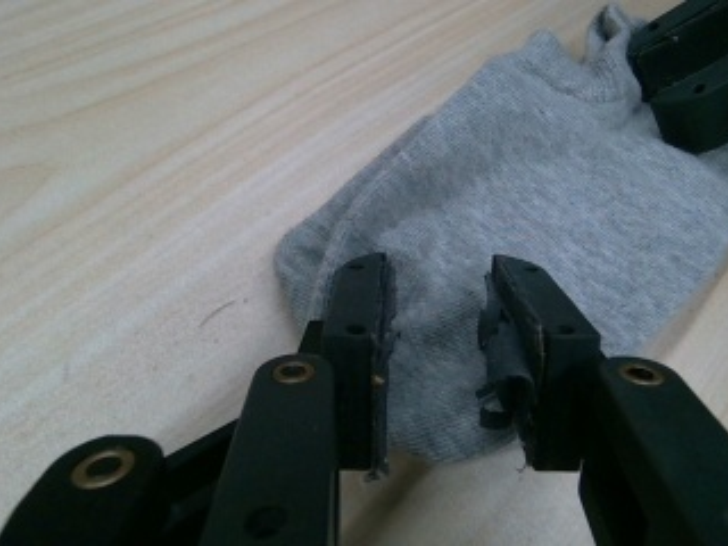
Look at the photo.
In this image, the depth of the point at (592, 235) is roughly 11.7 centimetres.
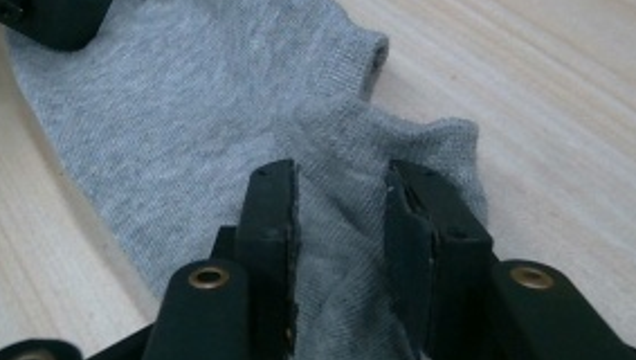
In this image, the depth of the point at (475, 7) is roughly 14.5 centimetres.
